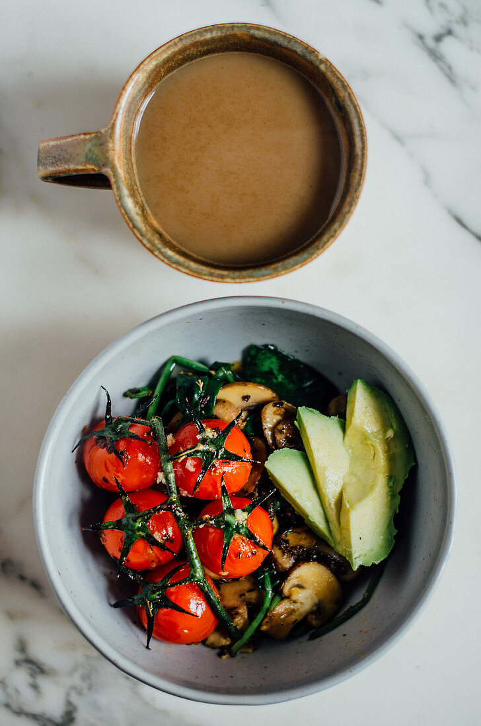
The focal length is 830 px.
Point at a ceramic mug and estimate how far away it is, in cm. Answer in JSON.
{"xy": [131, 104], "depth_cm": 33.2}
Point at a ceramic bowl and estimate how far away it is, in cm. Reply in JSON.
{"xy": [86, 506], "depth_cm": 34.2}
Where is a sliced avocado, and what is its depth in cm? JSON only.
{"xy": [372, 472], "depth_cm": 32.7}
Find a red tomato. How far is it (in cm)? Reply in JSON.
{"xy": [176, 618], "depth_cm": 31.7}
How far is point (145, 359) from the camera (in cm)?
34.7
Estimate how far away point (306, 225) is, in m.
0.344
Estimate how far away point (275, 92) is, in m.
0.344
